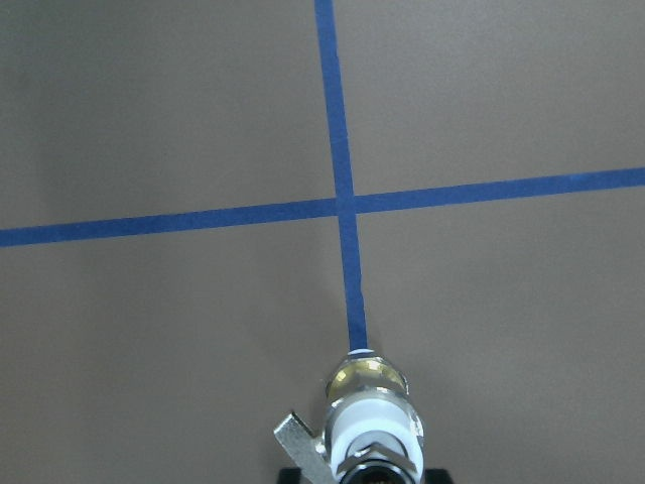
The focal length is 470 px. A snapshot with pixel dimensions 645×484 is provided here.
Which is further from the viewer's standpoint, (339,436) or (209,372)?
(209,372)

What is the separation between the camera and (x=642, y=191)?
250 millimetres

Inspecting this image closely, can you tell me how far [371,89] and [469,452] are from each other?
0.208 meters

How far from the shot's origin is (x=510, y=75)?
252 millimetres

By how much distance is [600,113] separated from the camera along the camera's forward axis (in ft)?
0.821

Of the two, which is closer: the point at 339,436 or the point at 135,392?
the point at 339,436

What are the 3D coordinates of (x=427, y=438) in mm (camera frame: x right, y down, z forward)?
(59, 110, 259)

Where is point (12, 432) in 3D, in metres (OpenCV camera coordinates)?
(-0.181, 0.112, 0.269)

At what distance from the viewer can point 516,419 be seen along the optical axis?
25.7 cm

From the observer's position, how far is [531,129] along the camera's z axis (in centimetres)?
25.2

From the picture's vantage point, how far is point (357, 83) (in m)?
0.255

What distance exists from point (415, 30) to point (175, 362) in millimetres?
228

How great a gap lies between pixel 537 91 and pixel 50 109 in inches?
10.66

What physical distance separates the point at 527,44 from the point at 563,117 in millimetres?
44

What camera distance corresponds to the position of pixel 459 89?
25.3cm

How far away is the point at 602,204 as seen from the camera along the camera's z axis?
25.1cm

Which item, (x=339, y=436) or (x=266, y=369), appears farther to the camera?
(x=266, y=369)

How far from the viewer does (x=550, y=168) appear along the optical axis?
252 mm

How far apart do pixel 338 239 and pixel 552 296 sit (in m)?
0.121

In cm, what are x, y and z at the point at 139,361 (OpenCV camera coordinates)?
(-10.4, 6.9, 26.5)

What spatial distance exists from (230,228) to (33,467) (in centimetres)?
18.2
